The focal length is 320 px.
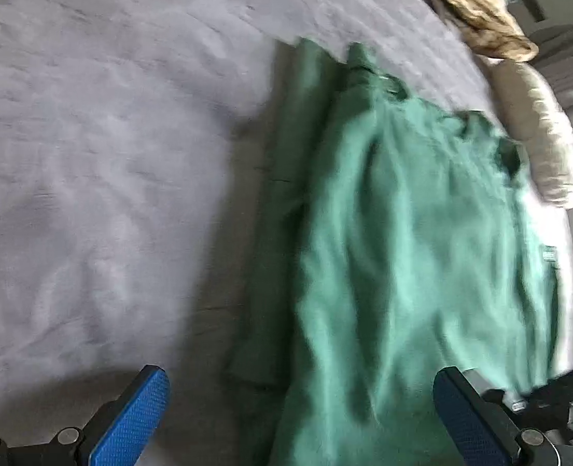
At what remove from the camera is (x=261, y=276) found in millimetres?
129

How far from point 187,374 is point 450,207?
0.211 metres

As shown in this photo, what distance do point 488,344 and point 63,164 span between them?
0.310m

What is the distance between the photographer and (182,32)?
127mm

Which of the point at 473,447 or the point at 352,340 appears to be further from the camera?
the point at 352,340

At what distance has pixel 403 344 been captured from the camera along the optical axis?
0.156 metres

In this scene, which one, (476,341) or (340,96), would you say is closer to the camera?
(340,96)

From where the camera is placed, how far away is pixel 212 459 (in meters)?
0.096

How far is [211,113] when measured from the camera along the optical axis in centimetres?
13.1

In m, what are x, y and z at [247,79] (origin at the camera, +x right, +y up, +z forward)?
(-0.020, 0.078, 0.147)

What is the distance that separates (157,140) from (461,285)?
0.713 feet

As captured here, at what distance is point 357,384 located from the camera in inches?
5.00

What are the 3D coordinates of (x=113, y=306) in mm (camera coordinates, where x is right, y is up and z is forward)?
(-57, -22, 92)

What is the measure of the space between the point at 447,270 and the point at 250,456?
17.2cm

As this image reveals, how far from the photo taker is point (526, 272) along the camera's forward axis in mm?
325

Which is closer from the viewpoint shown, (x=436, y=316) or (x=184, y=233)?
(x=184, y=233)

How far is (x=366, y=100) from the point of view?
0.177m

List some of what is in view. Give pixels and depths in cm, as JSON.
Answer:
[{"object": "grey-lilac blanket", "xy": [37, 182], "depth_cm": 8.1}, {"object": "pale pillow", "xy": [541, 128], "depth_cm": 43.9}, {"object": "green garment", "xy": [401, 258], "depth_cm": 15.7}]
